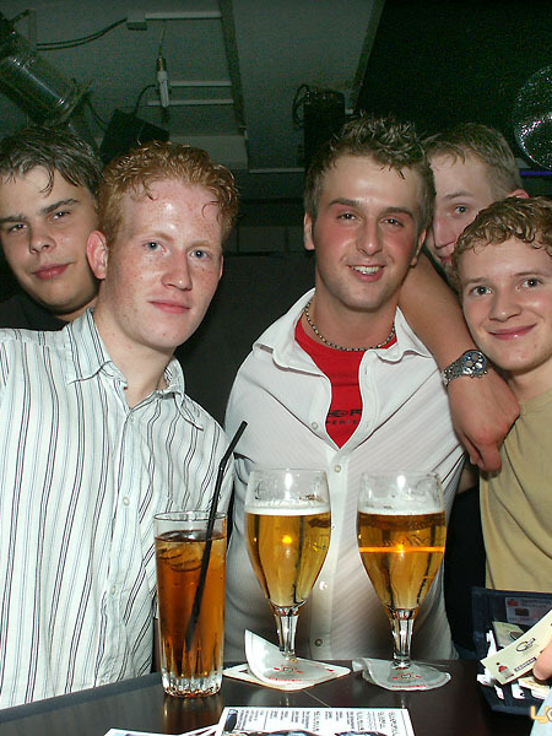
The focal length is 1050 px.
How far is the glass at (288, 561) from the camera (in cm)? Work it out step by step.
Opposite edges: (286, 469), (286, 680)
True span ≈ 20.2 cm
Apparent span = 680 − 469 = 211 px
Depth = focal length × true span ÷ apparent span = 1050 × 20.2 ÷ 211 = 100.5 cm
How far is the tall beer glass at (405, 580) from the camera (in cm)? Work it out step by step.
Opposite edges: (400, 473), (404, 692)
True span ≈ 20.3 cm
Apparent span = √((404 − 400)² + (692 − 473)²) = 219 px
Depth = focal length × true span ÷ apparent span = 1050 × 20.3 ÷ 219 = 97.3 cm
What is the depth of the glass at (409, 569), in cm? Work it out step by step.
Opposite edges: (402, 472), (406, 691)
True span ≈ 20.3 cm
Apparent span = √((406 − 402)² + (691 − 472)²) = 219 px
Depth = focal length × true span ÷ apparent span = 1050 × 20.3 ÷ 219 = 97.3 cm
